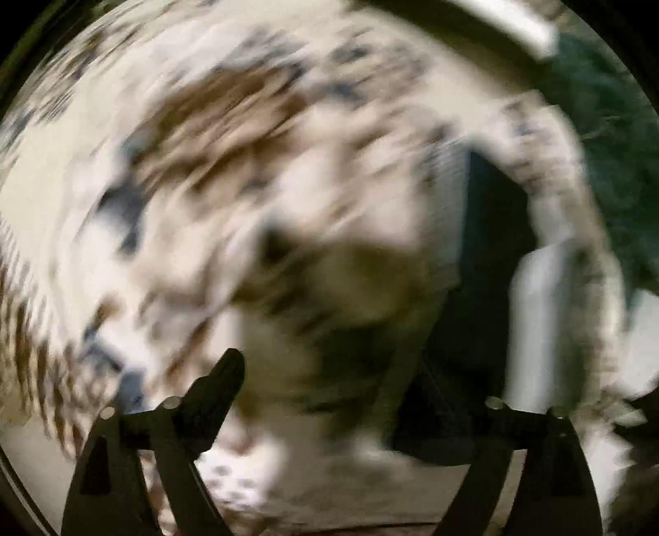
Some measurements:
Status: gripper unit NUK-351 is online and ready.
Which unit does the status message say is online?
gripper unit NUK-351
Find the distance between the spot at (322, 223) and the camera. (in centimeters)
Approx. 16.8cm
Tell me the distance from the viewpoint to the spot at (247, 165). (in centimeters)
Approx. 16.0cm
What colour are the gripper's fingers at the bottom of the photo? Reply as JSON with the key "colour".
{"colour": "black"}
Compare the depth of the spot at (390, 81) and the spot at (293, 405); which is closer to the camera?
The spot at (293, 405)
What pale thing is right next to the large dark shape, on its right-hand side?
a pale grey or whitish strip
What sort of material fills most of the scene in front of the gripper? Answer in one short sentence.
Most of the scene is filled with crumpled, patterned material that looks like fabric.
